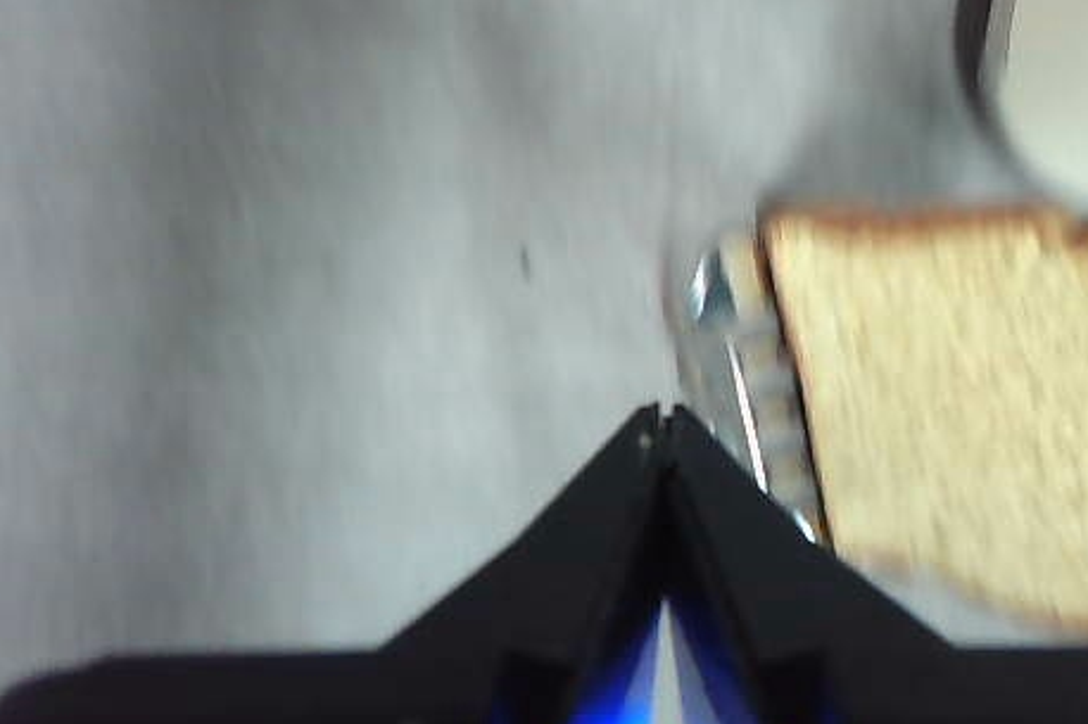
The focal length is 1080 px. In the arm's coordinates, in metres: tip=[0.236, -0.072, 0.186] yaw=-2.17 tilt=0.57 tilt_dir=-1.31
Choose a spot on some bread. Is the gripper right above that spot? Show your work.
Bread: at (1036, 399)
Spot straight below the gripper: (413, 359)
Offset right in the picture ≈ 0.132 m
Offset up in the picture ≈ -0.008 m
Picture right, in the arm's axes = (cos(yaw), sin(yaw)) = (cos(-2.17), sin(-2.17)) = (-0.564, -0.826)
Picture up, in the arm's axes = (-sin(yaw), cos(yaw)) = (0.826, -0.564)
Move = offset right · picture right + offset up · picture up = 0.132 · (-0.564, -0.826) + (-0.008) · (0.826, -0.564) = (-0.081, -0.105) m
Target = tip + move = (0.236, -0.072) + (-0.081, -0.105) = (0.155, -0.177) m
Distance to move = √((-0.081)² + (-0.105)²) = 0.133 m
Lined up (within 0.02 m)? 0.133 ≥ 0.02, so no
